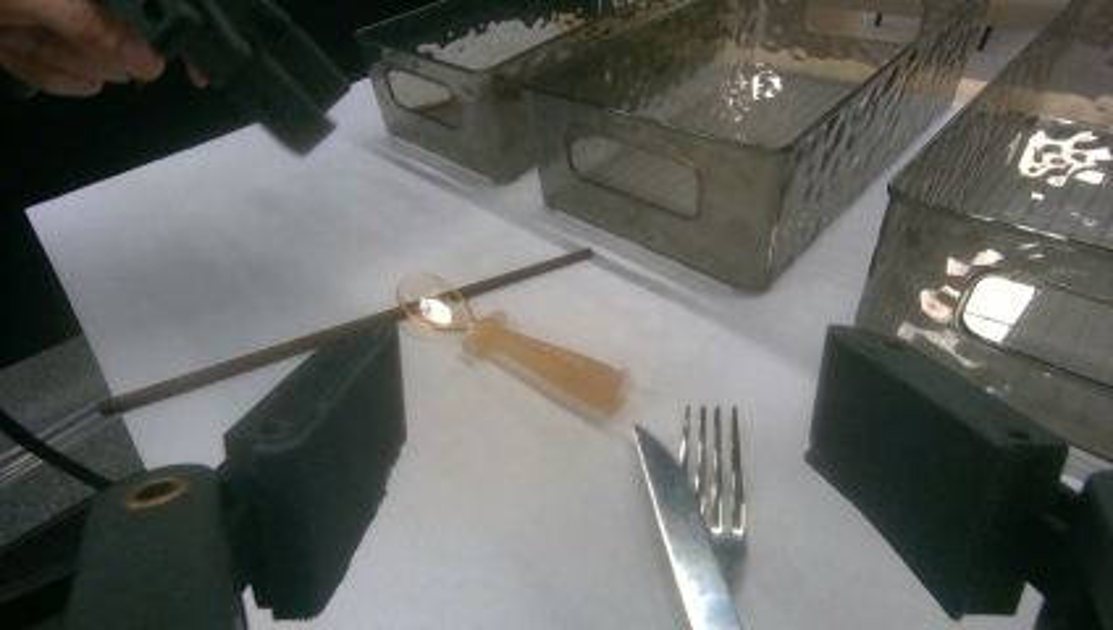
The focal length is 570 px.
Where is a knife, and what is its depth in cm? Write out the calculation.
Position in the image: (665, 494)
Edge pixels: (663, 536), (703, 522)
Span in the image = sqrt((703 - 663)^2 + (536 - 522)^2) = 42 px
Actual span: about 1.4 cm
Distance = focal length * actual span / span in the image = 570 * 1.4 / 42 = 19.0 cm
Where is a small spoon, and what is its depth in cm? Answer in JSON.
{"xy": [573, 379], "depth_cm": 24.1}
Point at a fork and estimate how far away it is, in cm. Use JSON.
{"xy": [712, 479], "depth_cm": 20.8}
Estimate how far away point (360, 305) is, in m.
0.31
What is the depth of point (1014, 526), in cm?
6.6
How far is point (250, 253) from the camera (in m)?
0.36
